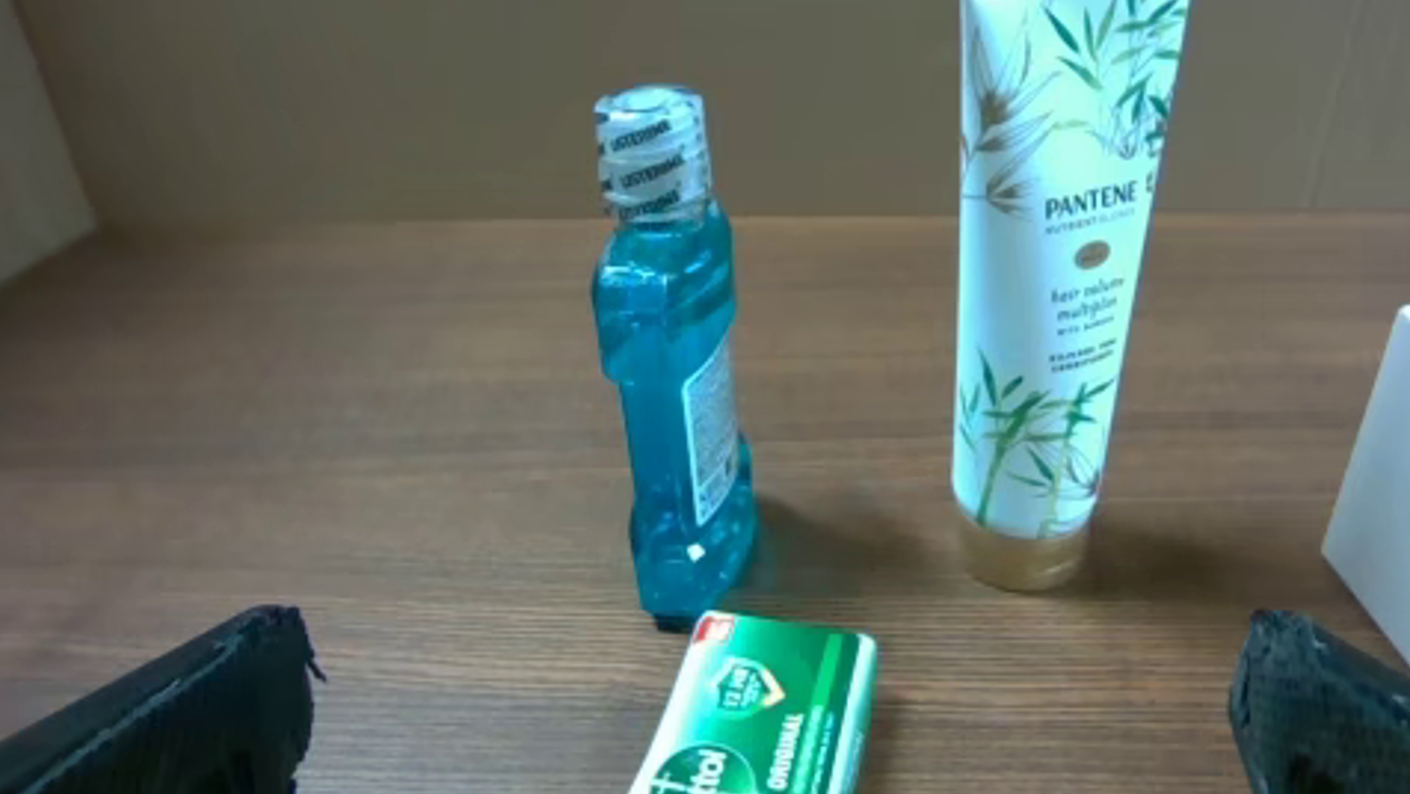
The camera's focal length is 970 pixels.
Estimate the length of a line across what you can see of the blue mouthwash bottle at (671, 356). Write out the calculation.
True size ≈ 4.0 cm
Edge pixels: (603, 362), (730, 351)
Apparent size = √((730 - 603)² + (362 - 351)²) = 127 px
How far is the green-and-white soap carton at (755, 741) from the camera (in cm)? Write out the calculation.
True size ≈ 5.6 cm
Edge pixels: (659, 727), (861, 758)
Apparent size = √((861 - 659)² + (758 - 727)²) = 204 px
Depth = focal length × true size / apparent size = 970 × 5.6 / 204 = 26.6 cm
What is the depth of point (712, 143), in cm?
61.5
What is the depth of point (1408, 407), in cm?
29.0
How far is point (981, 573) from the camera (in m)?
0.343
